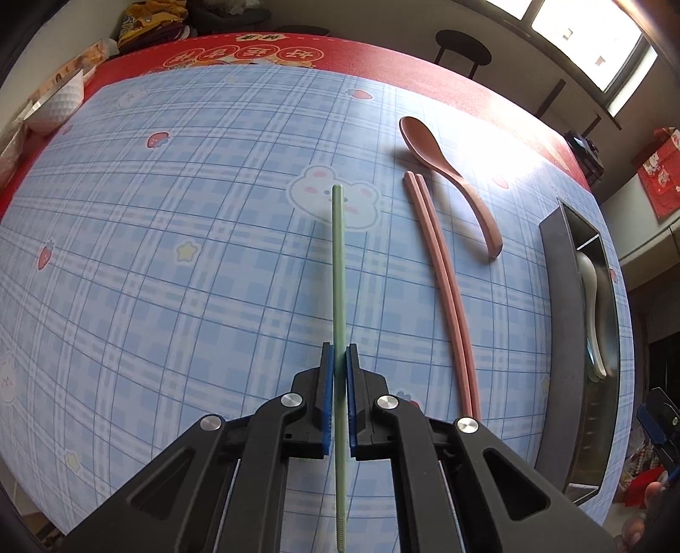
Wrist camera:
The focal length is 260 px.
Estimate the camera's range to the point at (433, 220). Roughly 7.1 in
Estimate the camera's range to the point at (160, 376). Roughly 4.7 in
Estimate the camera's range to the point at (239, 87). Roughly 8.9 in
